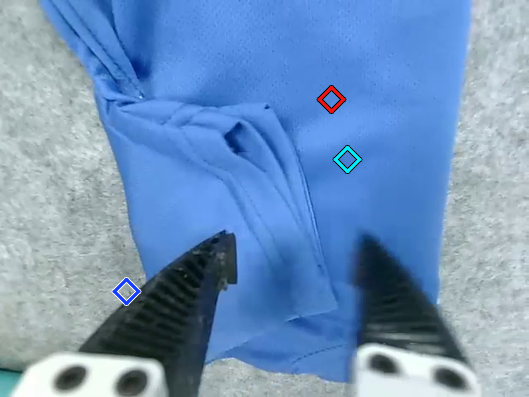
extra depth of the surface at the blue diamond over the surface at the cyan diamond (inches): 1.2
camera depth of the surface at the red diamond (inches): 5.9
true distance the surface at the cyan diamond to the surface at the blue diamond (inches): 5.0
